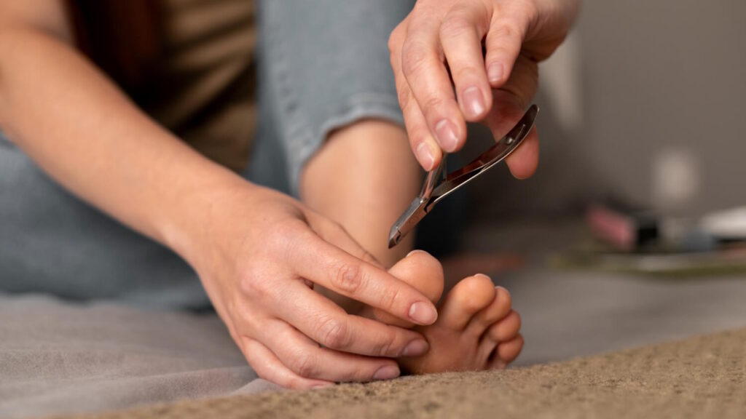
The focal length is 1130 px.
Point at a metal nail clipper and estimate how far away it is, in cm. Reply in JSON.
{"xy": [459, 177], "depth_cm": 59.1}
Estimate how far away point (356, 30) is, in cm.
77.7
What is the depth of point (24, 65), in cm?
74.4
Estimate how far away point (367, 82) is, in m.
0.758
